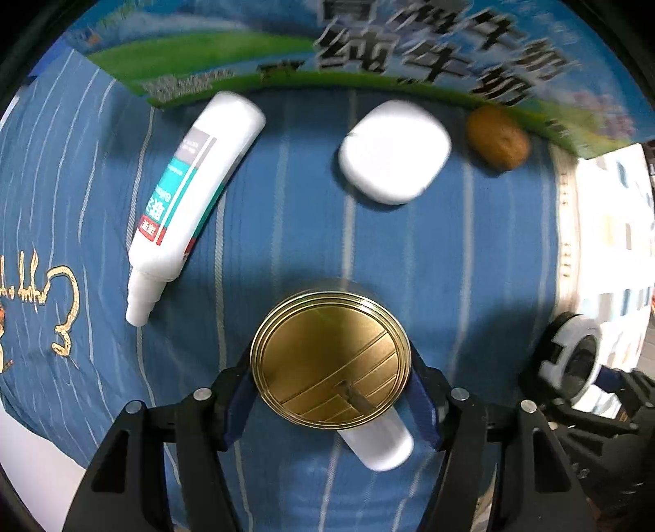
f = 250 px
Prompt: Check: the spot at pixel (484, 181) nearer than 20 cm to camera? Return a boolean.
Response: True

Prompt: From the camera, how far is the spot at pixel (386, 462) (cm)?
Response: Looks like 9.6 cm.

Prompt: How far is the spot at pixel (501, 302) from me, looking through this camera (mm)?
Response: It's 114 mm away.

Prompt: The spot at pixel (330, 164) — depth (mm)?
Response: 109 mm or so.

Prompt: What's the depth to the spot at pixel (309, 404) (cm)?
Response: The spot at pixel (309, 404) sits about 8.8 cm away.

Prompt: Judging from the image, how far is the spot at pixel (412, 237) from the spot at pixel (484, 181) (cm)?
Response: About 5.5 cm apart.

